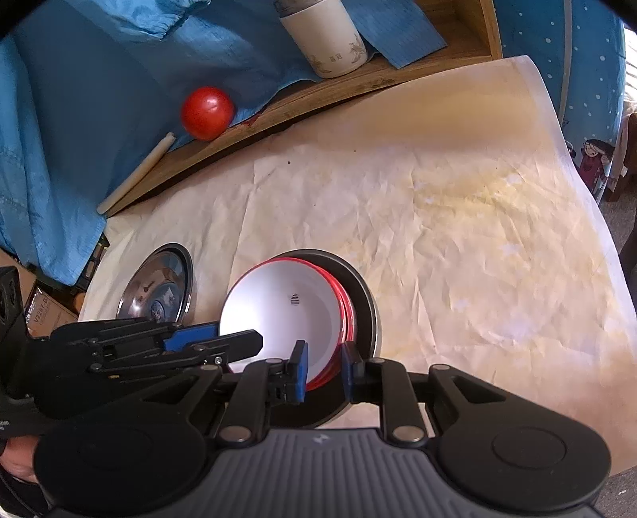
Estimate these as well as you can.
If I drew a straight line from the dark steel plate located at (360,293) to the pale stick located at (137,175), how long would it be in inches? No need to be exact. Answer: 18
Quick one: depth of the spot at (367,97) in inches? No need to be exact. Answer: 10
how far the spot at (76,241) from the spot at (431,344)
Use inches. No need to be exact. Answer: 25
